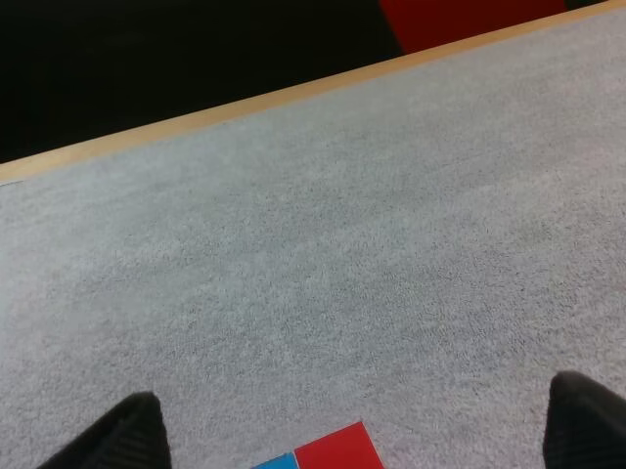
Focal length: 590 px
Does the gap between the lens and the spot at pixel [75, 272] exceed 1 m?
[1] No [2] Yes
[1]
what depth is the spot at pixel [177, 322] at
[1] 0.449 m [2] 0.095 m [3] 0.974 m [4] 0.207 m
[1]
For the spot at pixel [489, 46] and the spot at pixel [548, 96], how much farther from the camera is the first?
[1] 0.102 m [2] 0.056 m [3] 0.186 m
[1]
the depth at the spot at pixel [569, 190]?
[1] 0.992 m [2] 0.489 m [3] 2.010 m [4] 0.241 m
[2]
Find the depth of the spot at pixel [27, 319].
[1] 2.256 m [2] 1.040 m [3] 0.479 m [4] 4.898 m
[3]
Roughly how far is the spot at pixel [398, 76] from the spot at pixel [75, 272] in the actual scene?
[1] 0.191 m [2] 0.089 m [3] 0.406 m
[3]
